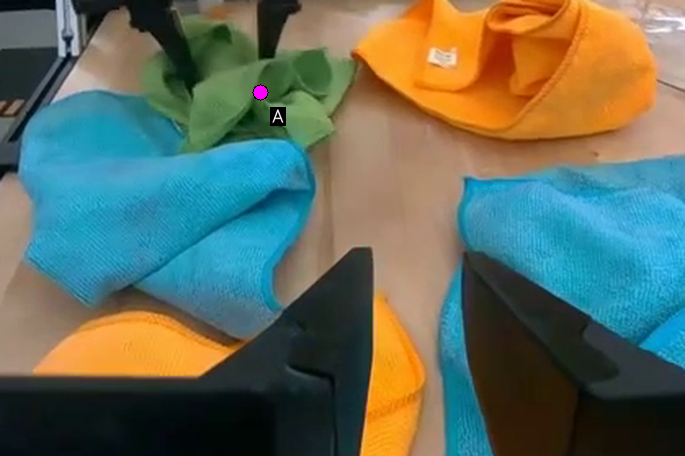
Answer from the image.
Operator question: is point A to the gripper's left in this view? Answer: yes
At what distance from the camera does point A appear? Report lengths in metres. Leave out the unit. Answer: 0.346
